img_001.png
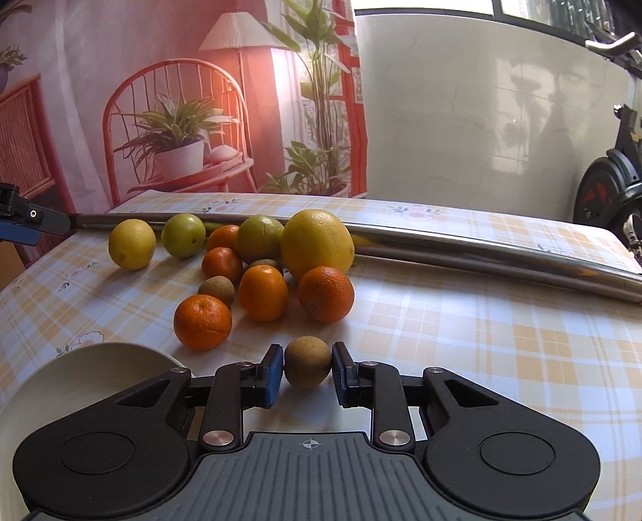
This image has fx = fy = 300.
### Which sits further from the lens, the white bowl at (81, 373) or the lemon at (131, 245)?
lemon

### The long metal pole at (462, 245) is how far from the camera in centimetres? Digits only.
21.8

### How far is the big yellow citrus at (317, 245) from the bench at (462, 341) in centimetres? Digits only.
11.9

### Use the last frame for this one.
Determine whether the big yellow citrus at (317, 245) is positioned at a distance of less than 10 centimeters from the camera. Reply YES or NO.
NO

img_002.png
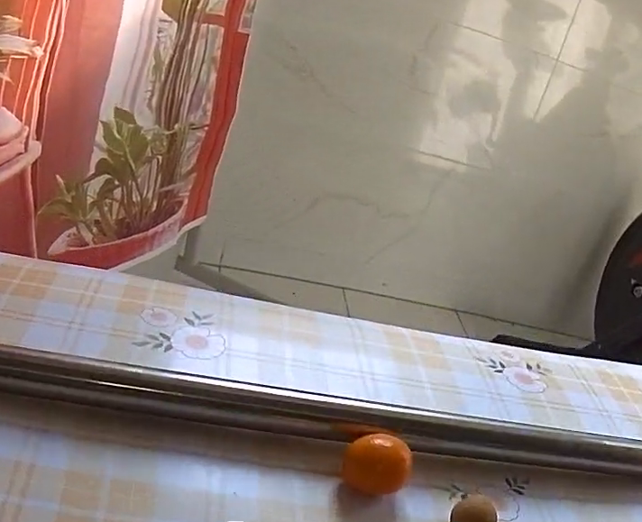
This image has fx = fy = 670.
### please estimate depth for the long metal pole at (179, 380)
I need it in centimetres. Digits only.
37.7

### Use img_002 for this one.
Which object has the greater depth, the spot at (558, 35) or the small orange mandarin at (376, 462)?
spot at (558, 35)

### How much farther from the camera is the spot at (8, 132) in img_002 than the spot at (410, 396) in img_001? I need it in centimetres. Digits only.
65.8

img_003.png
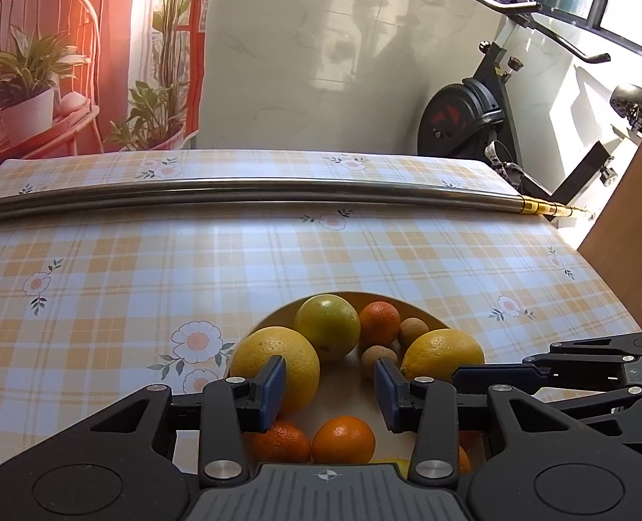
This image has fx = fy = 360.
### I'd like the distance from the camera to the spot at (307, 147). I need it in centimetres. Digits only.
155.9

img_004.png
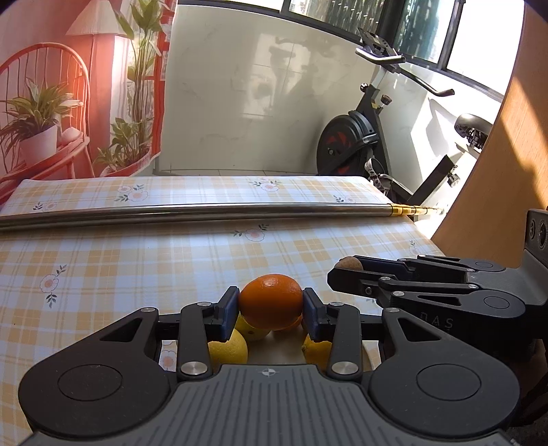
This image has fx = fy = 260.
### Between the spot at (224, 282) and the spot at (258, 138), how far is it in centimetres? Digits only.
133.4

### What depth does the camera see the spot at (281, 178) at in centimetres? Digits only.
59.6

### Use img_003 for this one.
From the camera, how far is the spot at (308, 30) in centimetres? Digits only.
119.3

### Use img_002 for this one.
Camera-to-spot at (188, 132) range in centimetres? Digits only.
113.4

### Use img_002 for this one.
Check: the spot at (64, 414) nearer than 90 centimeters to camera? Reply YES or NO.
YES

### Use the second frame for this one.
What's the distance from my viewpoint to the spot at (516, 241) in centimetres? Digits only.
161.3

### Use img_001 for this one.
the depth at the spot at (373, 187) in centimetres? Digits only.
129.1

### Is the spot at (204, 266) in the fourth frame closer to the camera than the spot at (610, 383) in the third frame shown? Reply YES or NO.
NO

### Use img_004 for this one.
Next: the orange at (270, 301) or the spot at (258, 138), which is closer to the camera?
orange at (270, 301)

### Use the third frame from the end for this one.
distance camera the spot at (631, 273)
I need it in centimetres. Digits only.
141.4

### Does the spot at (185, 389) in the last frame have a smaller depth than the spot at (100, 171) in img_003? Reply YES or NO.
YES

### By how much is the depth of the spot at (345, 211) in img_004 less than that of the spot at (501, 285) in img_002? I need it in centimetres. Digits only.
118.0

